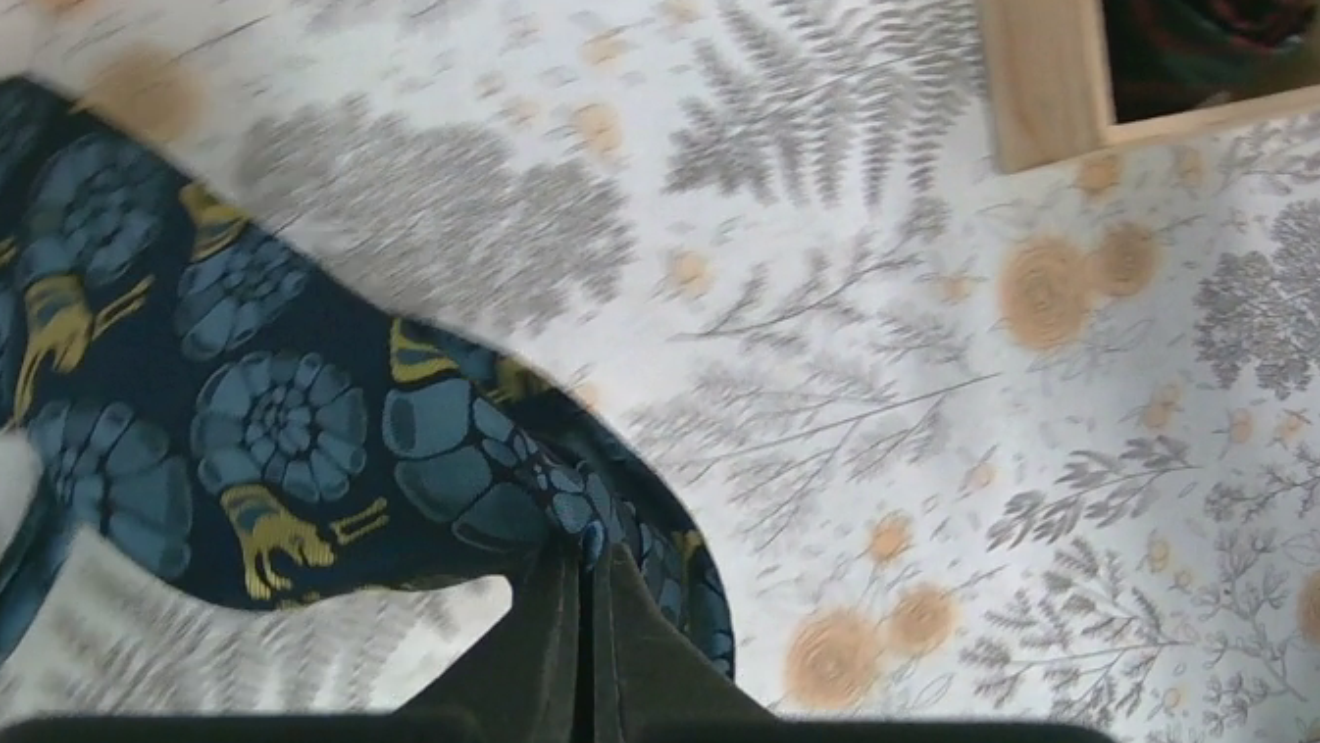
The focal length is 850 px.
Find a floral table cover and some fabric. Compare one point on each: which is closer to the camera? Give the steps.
Floral table cover: pixel (1026, 404), depth ~ 34.4 cm
Fabric: pixel (1199, 26), depth ~ 26.1 cm
Comparison: 26.1 < 34.4
Closer: fabric
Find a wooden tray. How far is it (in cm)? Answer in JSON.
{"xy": [1071, 110], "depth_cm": 29.0}
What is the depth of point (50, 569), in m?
0.262
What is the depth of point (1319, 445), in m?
0.385
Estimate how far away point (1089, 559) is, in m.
0.359
